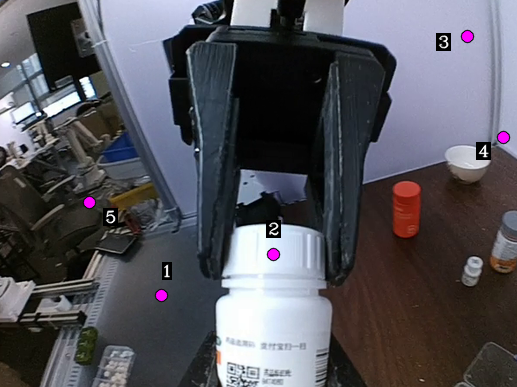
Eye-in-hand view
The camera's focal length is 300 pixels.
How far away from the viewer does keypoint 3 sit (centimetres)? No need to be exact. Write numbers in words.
fifty-eight centimetres
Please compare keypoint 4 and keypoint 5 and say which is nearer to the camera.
keypoint 4
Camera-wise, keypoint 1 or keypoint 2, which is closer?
keypoint 2
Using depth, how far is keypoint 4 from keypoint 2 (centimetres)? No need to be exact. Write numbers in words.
ninety-nine centimetres
